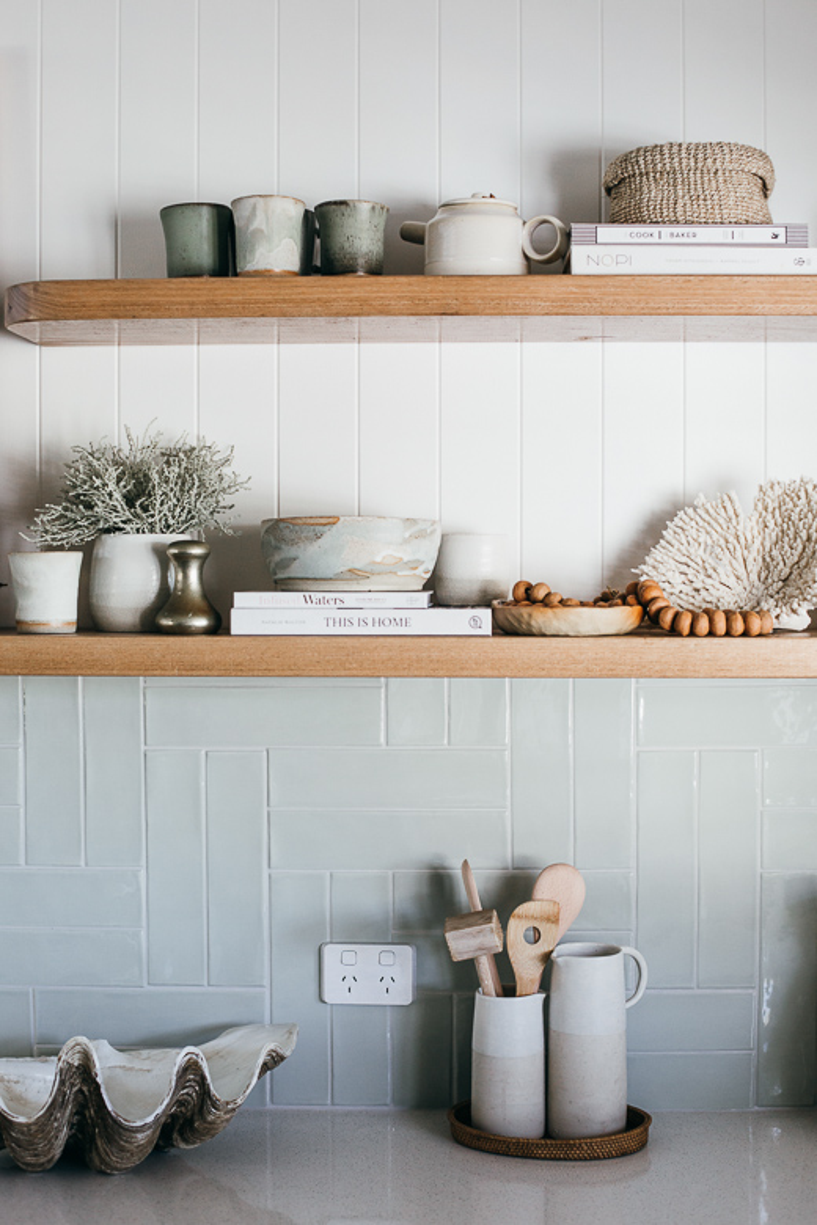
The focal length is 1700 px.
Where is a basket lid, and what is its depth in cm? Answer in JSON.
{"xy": [692, 162], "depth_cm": 194.6}
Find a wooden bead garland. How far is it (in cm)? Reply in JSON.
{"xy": [654, 610], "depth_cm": 195.8}
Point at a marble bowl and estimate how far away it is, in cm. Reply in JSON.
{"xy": [349, 552], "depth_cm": 194.7}
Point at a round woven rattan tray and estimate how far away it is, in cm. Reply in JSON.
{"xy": [552, 1147], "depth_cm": 193.8}
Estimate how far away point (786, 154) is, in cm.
210.9
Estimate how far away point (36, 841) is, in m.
2.146
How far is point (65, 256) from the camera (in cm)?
214.0
